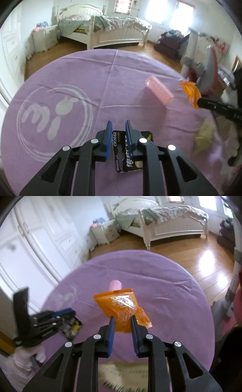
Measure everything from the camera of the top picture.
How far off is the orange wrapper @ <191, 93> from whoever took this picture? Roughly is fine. approx. 14 centimeters
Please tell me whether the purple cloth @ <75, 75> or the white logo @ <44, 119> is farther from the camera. the purple cloth
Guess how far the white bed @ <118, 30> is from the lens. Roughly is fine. approx. 137 centimeters
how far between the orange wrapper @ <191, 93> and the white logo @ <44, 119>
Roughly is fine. approx. 26 centimeters
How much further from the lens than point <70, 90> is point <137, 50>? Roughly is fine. approx. 184 centimeters
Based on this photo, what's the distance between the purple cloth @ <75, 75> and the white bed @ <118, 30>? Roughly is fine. approx. 172 centimeters
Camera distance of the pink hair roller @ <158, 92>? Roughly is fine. approx. 18 centimeters
